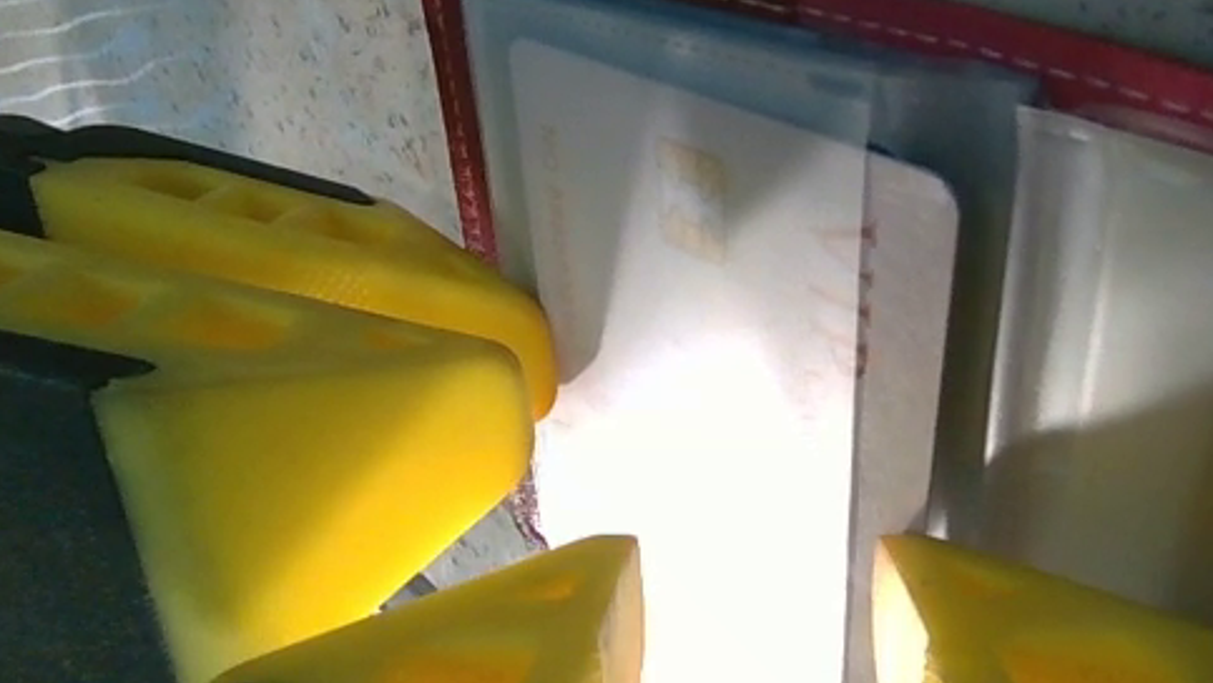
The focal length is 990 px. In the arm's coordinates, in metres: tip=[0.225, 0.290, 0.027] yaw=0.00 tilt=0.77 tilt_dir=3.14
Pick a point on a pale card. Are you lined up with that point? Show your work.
Pale card: pixel (717, 337)
Going straight down, the gripper lands at: (823, 532)
Gap right in the picture ~ -0.014 m
Gap up in the picture ~ 0.017 m
Picture right, in the arm's axes = (cos(yaw), sin(yaw)) = (cos(0.00), sin(0.00)) = (1.000, 0.000)
Picture up, in the arm's axes = (-sin(yaw), cos(yaw)) = (0.000, 1.000)
Move = gap right * picture right + gap up * picture up = -0.014 * (1.000, 0.000) + 0.017 * (0.000, 1.000) = (-0.014, 0.017) m
Goal = tip + move = (0.225, 0.290) + (-0.014, 0.017) = (0.211, 0.307) m
Length of the move = sqrt((-0.014)**2 + 0.017**2) = 0.022 m
Lined up (within 0.02 m)? 0.022 >= 0.02, so no
